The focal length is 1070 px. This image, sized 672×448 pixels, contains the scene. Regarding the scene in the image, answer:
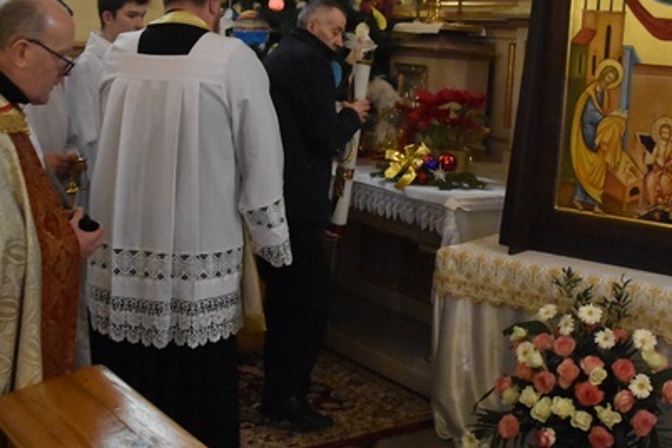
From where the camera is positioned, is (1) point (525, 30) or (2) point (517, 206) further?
(1) point (525, 30)

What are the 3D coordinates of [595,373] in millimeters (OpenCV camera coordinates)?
(833, 478, 3428)

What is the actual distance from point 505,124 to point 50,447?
13.3 feet

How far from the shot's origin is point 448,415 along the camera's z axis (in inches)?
168

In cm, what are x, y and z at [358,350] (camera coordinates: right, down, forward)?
(12, 64, 549)

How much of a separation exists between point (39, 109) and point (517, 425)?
2.29 meters

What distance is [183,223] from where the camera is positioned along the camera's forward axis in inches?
147

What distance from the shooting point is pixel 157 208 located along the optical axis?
3.71m

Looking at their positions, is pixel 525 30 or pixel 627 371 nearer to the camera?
pixel 627 371

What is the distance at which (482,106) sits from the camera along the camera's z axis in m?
5.31

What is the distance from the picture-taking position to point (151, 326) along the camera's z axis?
3.76m

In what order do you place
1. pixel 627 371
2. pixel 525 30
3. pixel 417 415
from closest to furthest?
1. pixel 627 371
2. pixel 417 415
3. pixel 525 30

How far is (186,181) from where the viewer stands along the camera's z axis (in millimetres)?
3685

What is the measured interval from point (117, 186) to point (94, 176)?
16cm

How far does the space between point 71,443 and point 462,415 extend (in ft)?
7.85

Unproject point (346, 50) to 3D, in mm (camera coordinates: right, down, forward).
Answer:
(59, -928, 5688)

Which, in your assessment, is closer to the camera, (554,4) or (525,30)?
(554,4)

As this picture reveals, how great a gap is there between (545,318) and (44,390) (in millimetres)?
1850

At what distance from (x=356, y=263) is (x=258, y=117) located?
2.52 meters

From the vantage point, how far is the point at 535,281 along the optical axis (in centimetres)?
388

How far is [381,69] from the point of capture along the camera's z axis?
648cm

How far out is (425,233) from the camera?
5.20 m

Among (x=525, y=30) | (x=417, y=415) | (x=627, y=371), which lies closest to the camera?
(x=627, y=371)
